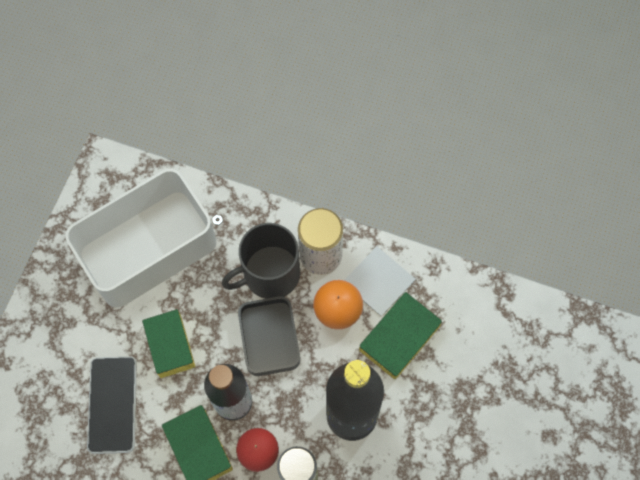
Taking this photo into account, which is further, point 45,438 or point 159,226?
point 159,226

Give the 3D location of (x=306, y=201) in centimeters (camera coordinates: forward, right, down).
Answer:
(247.8, -3.3, -9.4)

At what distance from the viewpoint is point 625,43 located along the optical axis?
2.615 metres

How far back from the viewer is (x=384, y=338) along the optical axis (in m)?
1.498

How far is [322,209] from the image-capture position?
1.468 meters

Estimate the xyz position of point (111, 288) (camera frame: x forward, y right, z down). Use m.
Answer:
(1.466, -0.301, 0.070)

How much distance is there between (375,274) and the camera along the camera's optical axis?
1557 mm

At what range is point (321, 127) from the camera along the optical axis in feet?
8.345

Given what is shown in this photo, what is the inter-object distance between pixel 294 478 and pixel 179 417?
0.708ft

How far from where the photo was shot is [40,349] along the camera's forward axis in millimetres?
1528

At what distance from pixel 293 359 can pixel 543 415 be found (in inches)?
14.84

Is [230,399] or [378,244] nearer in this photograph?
[230,399]

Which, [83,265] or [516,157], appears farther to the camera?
[516,157]

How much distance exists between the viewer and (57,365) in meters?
1.519

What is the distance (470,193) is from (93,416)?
1.273m

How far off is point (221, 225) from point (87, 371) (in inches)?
11.87

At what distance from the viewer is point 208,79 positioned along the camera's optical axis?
2.591 metres
